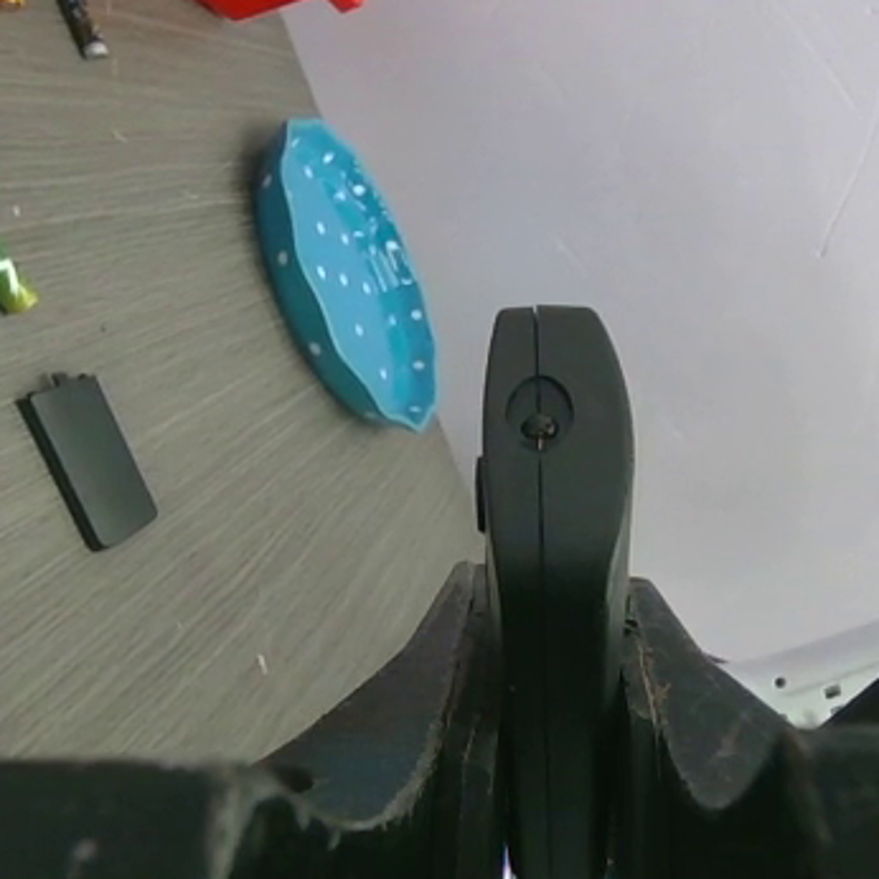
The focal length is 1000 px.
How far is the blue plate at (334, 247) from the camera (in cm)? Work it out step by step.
Actual size ~ 18.2 cm
Edges: (286, 126), (397, 423)
Apparent size = sqrt((397 - 286)**2 + (423 - 126)**2) = 317 px
Depth = focal length * actual size / apparent size = 1000 * 18.2 / 317 = 57.4 cm
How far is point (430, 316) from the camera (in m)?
0.764
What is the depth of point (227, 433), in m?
0.440
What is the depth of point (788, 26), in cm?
68.9
